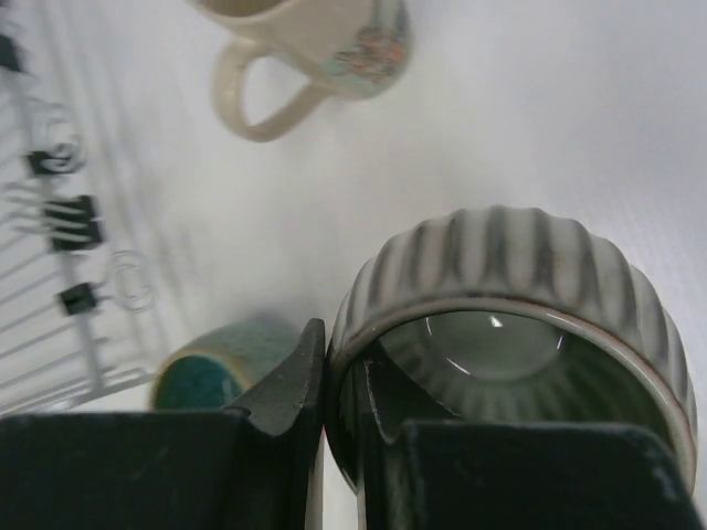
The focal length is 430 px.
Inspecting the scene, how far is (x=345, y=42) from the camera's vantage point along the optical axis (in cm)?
22.4

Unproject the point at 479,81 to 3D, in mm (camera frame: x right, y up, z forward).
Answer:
(83, 123, 281)

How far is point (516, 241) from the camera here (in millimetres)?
105

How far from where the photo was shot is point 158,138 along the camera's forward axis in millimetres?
386

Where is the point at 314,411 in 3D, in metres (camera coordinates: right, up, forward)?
(-0.007, -0.025, 0.077)

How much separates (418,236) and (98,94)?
0.424m

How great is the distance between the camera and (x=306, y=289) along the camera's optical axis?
33.6 cm

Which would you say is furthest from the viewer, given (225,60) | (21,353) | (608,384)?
(21,353)

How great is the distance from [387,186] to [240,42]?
13.9 centimetres

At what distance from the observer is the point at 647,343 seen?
0.098m

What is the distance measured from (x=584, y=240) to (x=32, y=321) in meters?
0.540

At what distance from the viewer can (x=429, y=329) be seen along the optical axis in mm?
163

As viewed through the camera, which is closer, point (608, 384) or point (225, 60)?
point (608, 384)

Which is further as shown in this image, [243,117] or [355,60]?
[355,60]

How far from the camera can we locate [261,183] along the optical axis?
34.7 centimetres

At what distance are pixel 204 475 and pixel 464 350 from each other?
0.466 feet

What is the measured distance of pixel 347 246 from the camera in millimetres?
321

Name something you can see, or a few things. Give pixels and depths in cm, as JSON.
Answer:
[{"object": "cup", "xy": [519, 276], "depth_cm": 9.8}]
